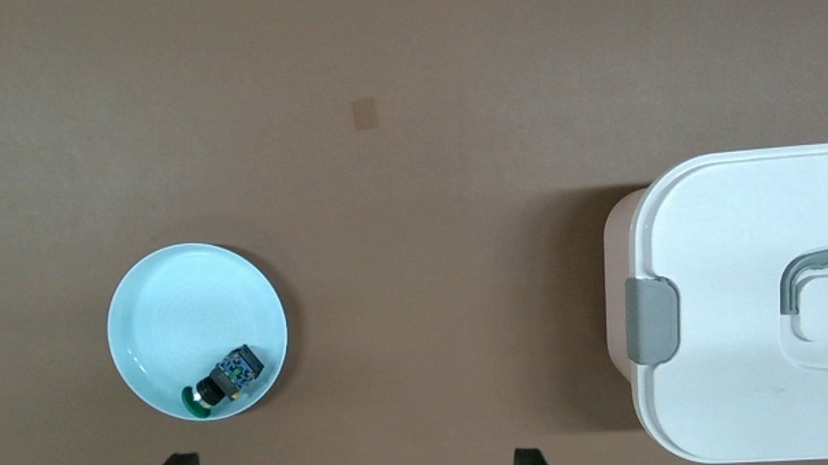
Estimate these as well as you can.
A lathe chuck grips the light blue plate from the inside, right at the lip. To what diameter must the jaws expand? 17.6 centimetres
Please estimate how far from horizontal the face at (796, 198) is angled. 3 degrees
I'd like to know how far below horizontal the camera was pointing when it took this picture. 86 degrees
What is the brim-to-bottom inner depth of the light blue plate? 1.4 centimetres
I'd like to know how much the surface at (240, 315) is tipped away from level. 1 degree
